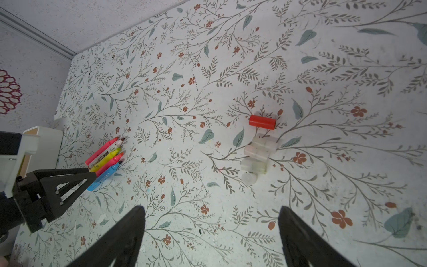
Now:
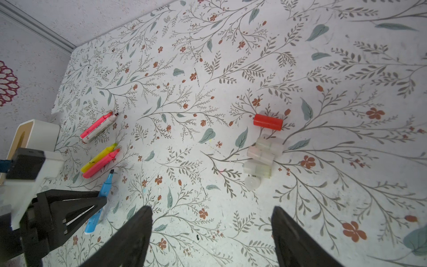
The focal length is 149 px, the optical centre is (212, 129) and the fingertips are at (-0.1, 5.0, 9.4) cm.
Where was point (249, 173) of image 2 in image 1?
[246, 170]
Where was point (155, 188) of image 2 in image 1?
[159, 187]
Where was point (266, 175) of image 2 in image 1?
[262, 171]
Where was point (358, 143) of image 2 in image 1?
[344, 139]
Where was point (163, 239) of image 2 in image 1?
[167, 235]
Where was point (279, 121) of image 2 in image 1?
[273, 121]
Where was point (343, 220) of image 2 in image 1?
[331, 209]
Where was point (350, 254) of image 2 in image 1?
[338, 239]
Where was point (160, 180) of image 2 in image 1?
[162, 180]
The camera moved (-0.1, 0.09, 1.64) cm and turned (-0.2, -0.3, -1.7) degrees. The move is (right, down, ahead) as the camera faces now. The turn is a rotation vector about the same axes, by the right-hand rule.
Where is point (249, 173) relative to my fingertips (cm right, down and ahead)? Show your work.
Same point in image 1: (246, 170)
Lens distortion: small
Corrected for the turn = (246, 170) rotated by (0.2, 0.3, 1.7) degrees = (246, 170)
Parallax in x = 246 - 249 = -3 px, too small to triangulate
Estimated depth ≈ 20.6 cm
Right of the camera ≈ 5.2 cm
Down from the camera ≈ 5.7 cm
From the fingertips = (right, down, depth) - fingertips = (5.2, 5.7, 20.6) - (-0.1, 5.0, 9.4) = (5.3, 0.7, 11.2) cm
Is that point where the fingertips would close? no
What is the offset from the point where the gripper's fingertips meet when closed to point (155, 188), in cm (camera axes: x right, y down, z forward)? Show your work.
Same point in image 1: (159, 187)
Lens distortion: small
Corrected for the turn = (159, 187) rotated by (0.2, 0.3, 1.7) degrees = (158, 185)
Parallax in x = 158 - 155 = 3 px, too small to triangulate
Estimated depth ≈ 27.7 cm
Right of the camera ≈ -10.5 cm
Down from the camera ≈ 10.1 cm
From the fingertips = (right, down, depth) - fingertips = (-10.5, 10.1, 27.7) - (-0.1, 5.0, 9.4) = (-10.4, 5.1, 18.3) cm
Is that point where the fingertips would close? no
